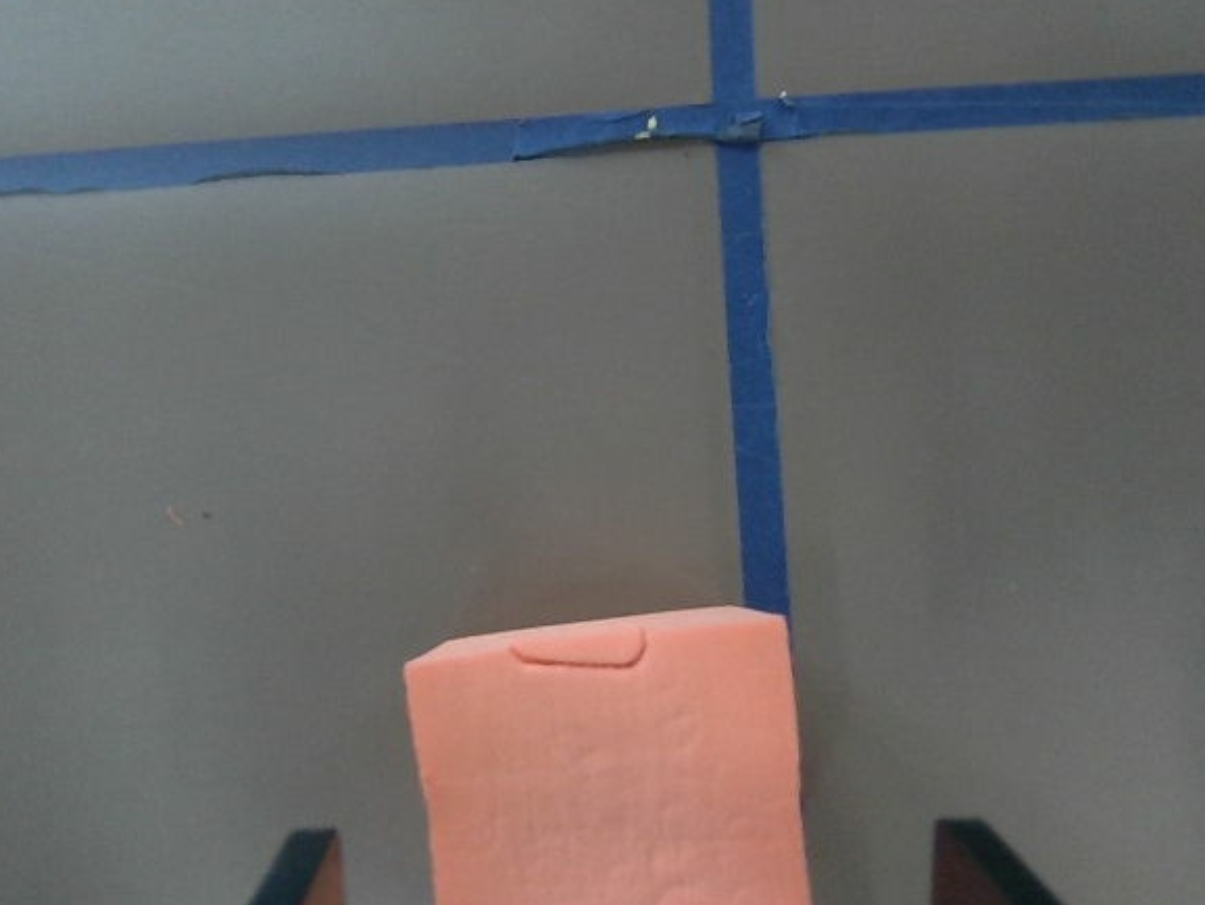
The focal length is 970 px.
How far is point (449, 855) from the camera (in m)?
0.150
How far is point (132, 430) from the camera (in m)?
0.215
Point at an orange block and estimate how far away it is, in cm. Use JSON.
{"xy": [611, 764], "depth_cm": 14.9}
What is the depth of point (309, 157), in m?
0.218
